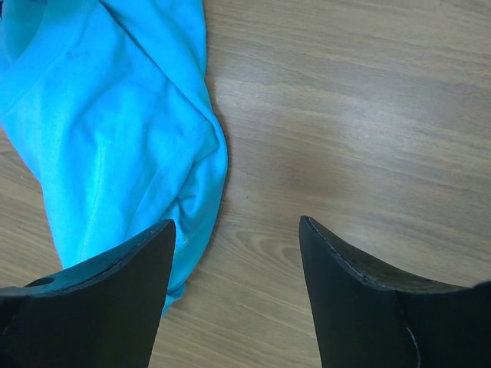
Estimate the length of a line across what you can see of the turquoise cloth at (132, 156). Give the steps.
True size ~ 15.6 cm
Endpoints: (21, 156), (226, 156)
Apparent size = 226 - 21 = 205 px
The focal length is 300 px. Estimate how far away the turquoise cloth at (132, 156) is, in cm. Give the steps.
Depth = focal length * true size / apparent size = 300 * 15.6 / 205 = 22.8 cm
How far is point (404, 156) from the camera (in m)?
0.219
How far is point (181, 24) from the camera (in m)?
0.221
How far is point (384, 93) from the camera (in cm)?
21.5
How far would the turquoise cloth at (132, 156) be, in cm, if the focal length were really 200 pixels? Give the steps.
Depth = focal length * true size / apparent size = 200 * 15.6 / 205 = 15.2 cm
